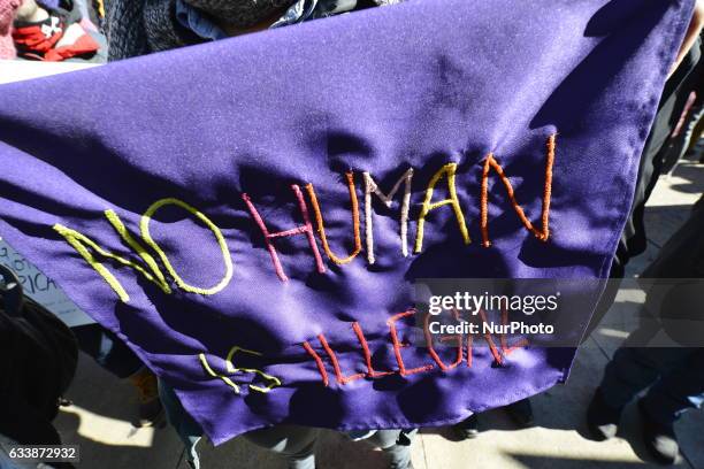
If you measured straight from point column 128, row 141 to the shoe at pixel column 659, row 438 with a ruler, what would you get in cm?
Roughly 174.0 cm

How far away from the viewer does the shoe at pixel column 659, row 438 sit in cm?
Roughly 156.7 cm

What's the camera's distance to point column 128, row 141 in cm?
Roughly 75.1 cm

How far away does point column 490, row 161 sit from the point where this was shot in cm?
Roughly 81.4 cm

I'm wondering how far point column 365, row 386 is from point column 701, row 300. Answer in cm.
Roughly 91.6 cm

